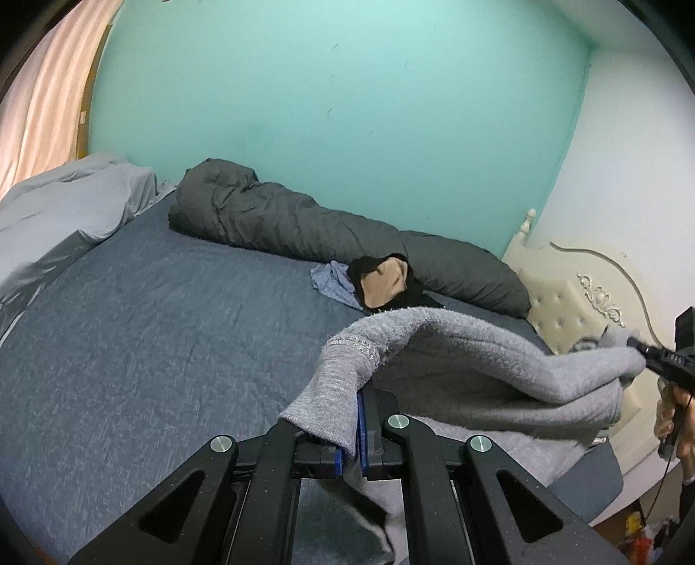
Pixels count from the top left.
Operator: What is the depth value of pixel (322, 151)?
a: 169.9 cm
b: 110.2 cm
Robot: b
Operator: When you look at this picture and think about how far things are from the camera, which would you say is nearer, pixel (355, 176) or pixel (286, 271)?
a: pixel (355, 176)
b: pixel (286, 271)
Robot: b
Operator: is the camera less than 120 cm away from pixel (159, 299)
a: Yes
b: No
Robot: a
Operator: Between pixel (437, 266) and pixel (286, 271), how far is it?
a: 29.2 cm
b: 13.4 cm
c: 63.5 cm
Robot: c
